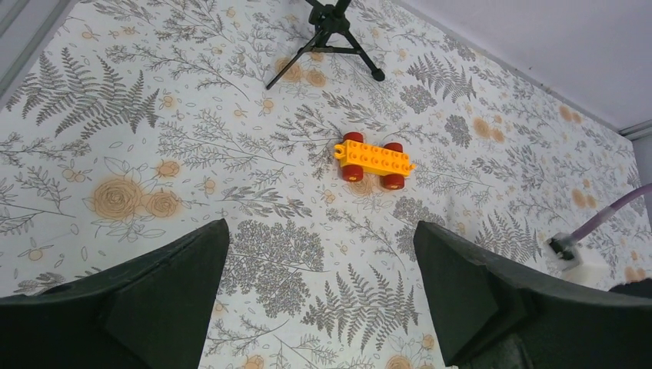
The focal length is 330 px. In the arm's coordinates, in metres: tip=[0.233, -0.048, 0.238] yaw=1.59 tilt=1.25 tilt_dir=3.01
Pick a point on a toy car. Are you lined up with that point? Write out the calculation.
Toy car: at (363, 157)
Where the gripper would land, going straight down: (236, 274)
Offset right in the image ≈ 0.140 m
Offset up in the image ≈ 0.146 m
Image right, in the arm's axes = (cos(yaw), sin(yaw)) = (cos(1.59), sin(1.59)) = (-0.019, 1.000)
Image up, in the arm's axes = (-sin(yaw), cos(yaw)) = (-1.000, -0.019)
Move = offset right × image right + offset up × image up = 0.140 × (-0.019, 1.000) + 0.146 × (-1.000, -0.019) = (-0.149, 0.137) m
Target = tip + move = (0.233, -0.048) + (-0.149, 0.137) = (0.084, 0.089) m
Length of the move = √((-0.149)² + 0.137²) = 0.202 m
Lined up (within 0.02 m)? 0.202 ≥ 0.02, so no
